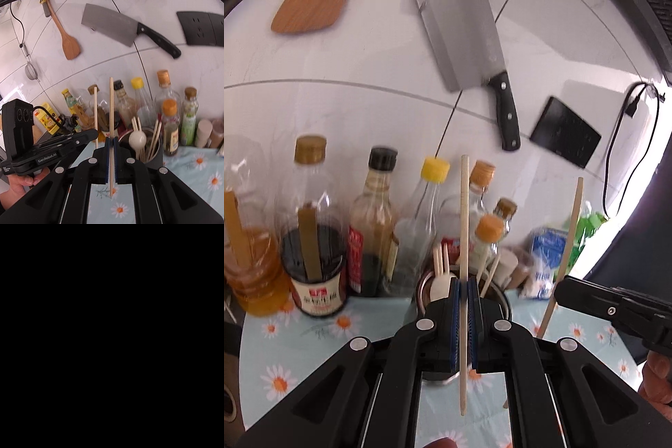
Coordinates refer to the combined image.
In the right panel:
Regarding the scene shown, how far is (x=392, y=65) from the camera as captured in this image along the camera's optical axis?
0.640 feet

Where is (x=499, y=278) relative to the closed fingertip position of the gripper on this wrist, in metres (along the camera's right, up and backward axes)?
(0.095, -0.072, -0.285)

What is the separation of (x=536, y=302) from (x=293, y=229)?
50.4cm

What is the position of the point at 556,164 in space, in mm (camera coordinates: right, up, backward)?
(204, 117, -359)

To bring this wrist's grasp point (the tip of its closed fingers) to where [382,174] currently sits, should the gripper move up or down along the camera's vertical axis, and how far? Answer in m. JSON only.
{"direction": "up", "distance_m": 0.095}

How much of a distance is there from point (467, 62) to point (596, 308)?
0.281 metres

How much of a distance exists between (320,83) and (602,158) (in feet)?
1.788

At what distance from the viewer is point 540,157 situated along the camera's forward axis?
34.1 centimetres

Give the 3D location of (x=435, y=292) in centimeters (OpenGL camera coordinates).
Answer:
(-1.4, -7.2, -21.6)

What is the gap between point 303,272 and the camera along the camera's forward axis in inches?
8.43

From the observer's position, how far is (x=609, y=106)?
29.3cm

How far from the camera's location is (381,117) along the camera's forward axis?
23.4cm

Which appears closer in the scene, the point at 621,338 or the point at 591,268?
the point at 621,338

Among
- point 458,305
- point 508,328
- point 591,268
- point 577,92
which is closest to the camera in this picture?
point 508,328

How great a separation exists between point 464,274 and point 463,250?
0.015 m

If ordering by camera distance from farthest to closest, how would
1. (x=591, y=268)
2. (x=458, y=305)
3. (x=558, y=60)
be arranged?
(x=591, y=268) > (x=558, y=60) > (x=458, y=305)

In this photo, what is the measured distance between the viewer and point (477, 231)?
276mm

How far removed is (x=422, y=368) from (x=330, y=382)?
3.5 cm

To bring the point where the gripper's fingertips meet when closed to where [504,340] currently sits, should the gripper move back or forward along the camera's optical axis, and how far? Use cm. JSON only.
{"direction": "back", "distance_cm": 6.0}

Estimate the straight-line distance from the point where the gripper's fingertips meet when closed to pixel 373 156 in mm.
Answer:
169

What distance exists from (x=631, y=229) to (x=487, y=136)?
600 millimetres

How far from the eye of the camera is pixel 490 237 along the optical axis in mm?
270

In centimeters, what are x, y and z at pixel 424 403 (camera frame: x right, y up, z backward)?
(-4.0, -25.1, -21.9)

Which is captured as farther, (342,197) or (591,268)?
(591,268)

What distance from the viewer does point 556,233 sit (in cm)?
46.5

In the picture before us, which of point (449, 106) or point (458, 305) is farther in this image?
point (449, 106)

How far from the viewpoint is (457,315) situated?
8.8 cm
